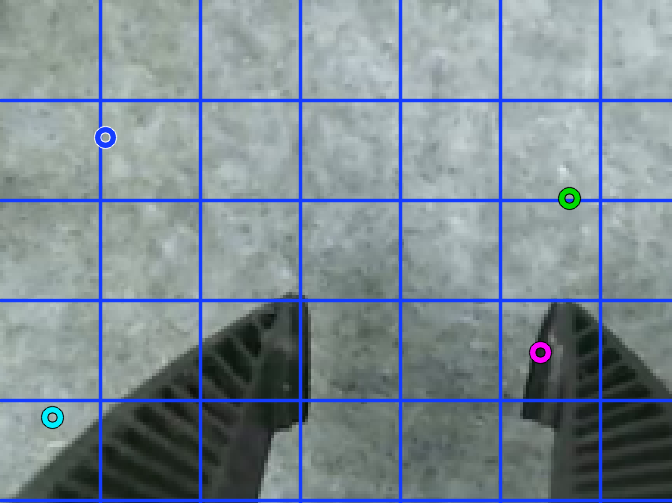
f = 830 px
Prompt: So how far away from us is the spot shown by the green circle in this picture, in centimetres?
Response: The depth of the spot shown by the green circle is 13.6 cm.

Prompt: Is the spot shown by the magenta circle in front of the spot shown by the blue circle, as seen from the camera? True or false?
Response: true

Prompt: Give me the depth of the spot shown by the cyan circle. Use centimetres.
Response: From the viewpoint of this photo, the spot shown by the cyan circle is 14.0 cm away.

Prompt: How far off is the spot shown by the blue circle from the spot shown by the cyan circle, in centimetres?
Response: Measured point to point, the spot shown by the cyan circle and the spot shown by the blue circle are 4.6 cm apart.

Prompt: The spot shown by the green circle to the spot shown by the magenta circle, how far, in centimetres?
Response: Straight-line distance, the spot shown by the green circle to the spot shown by the magenta circle: 3.1 cm.

